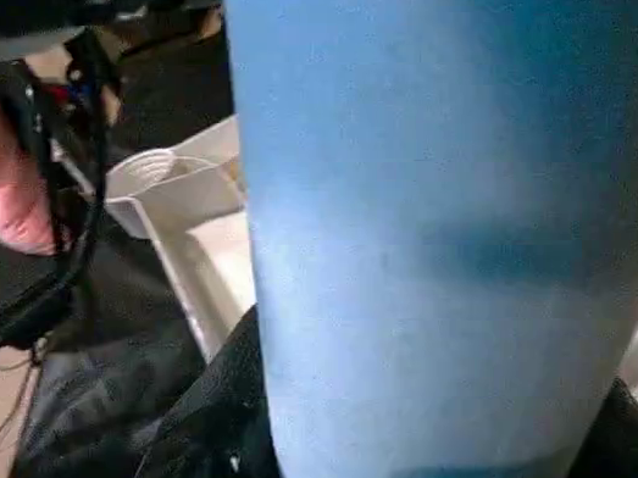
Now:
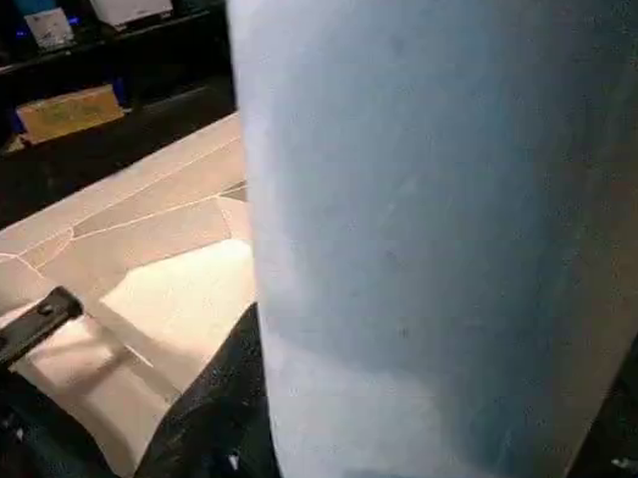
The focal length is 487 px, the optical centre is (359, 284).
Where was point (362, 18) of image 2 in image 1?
out of view
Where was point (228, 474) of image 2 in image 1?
on the gripper
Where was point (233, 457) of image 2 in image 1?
on the gripper
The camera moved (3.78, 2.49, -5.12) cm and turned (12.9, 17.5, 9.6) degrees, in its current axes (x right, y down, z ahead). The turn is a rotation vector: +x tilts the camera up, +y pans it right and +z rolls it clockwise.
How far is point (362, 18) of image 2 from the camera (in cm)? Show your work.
Same point in image 1: out of view, so can't triangulate
Estimated depth ≈ 4.0 cm
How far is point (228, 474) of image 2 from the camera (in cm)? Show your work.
Same point in image 1: it moves with the camera, so can't triangulate
Estimated depth ≈ 6.4 cm
